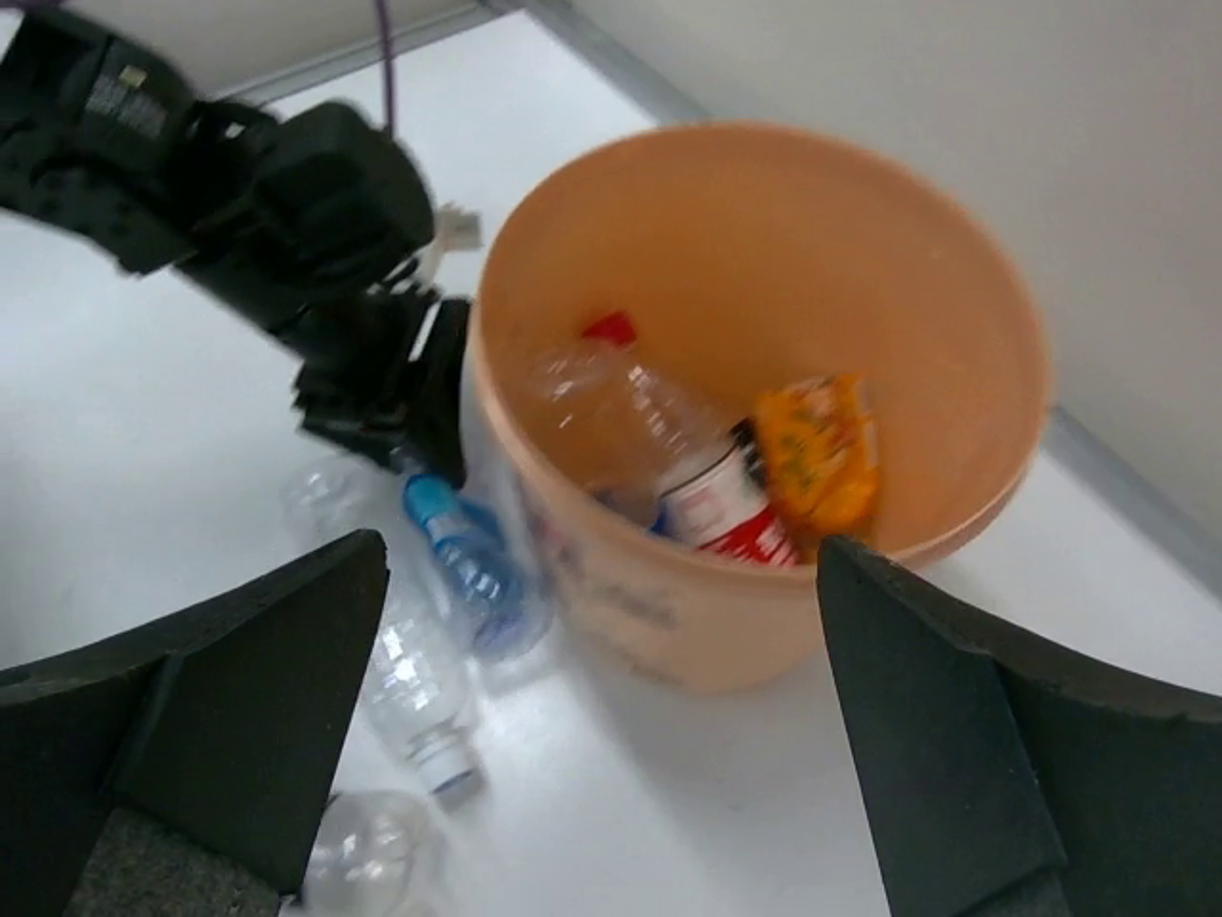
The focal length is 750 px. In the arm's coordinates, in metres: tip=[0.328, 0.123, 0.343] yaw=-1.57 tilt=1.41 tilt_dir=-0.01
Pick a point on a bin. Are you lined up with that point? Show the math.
Bin: pixel (770, 256)
Going straight down, the gripper lands at: (585, 777)
Offset right in the picture ≈ 0.093 m
Offset up in the picture ≈ 0.247 m
Picture right, in the arm's axes = (cos(yaw), sin(yaw)) = (cos(-1.57), sin(-1.57)) = (0.001, -1.000)
Picture up, in the arm's axes = (-sin(yaw), cos(yaw)) = (1.000, 0.001)
Move = offset right * picture right + offset up * picture up = 0.093 * (0.001, -1.000) + 0.247 * (1.000, 0.001) = (0.247, -0.093) m
Target = tip + move = (0.328, 0.123) + (0.247, -0.093) = (0.575, 0.030) m
Length of the move = sqrt(0.247^2 + (-0.093)^2) = 0.264 m
Lined up (within 0.02 m)? 0.264 >= 0.02, so no
